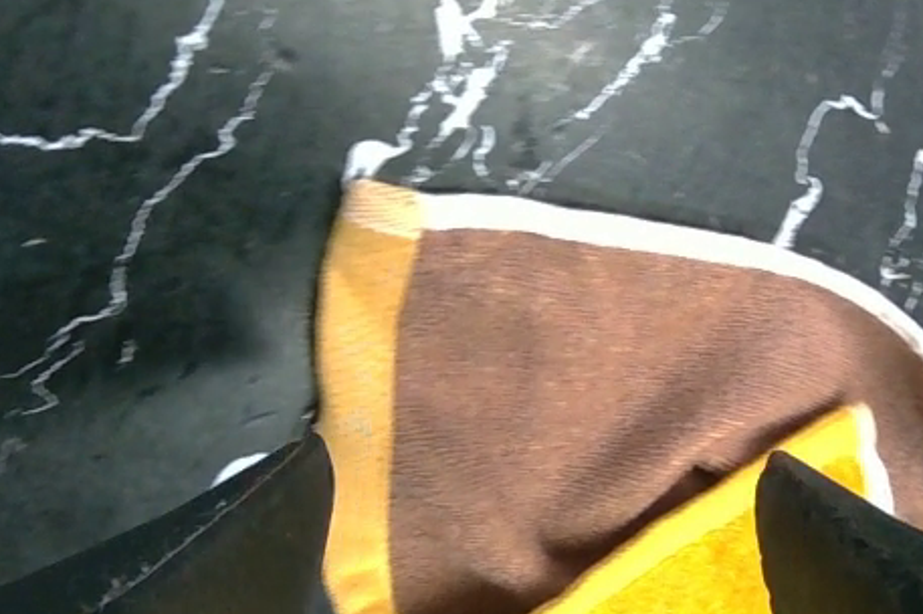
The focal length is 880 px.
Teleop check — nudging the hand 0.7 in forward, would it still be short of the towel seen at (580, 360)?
yes
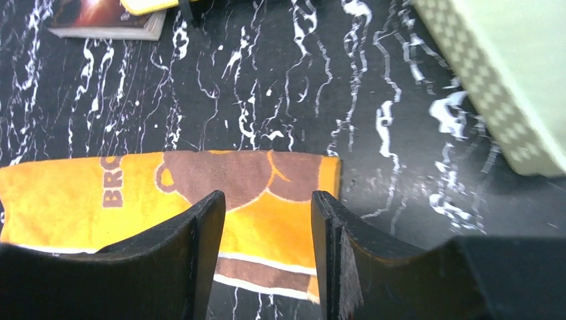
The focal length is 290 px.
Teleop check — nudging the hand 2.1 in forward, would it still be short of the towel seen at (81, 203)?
yes
